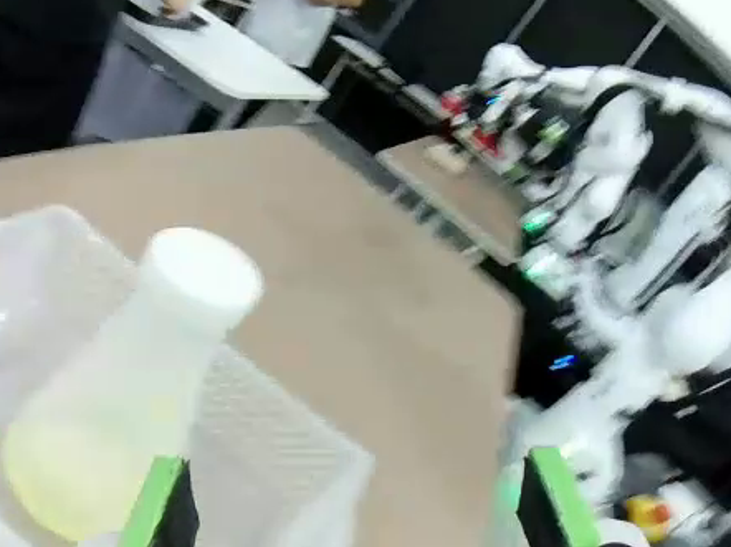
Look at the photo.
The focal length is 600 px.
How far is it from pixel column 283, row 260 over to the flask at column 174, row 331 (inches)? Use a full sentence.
The vector from pixel column 283, row 260 to the flask at column 174, row 331 has a length of 17.7 in.
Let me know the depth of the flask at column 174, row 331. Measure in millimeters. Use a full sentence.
Relative to the camera, the flask at column 174, row 331 sits at a depth of 245 mm.
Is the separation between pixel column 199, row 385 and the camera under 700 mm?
yep
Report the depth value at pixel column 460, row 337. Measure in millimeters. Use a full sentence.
The camera is separated from pixel column 460, row 337 by 853 mm.
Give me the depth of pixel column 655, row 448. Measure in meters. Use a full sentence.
From the lens, pixel column 655, row 448 is about 2.292 m away.
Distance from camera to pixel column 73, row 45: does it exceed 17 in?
yep
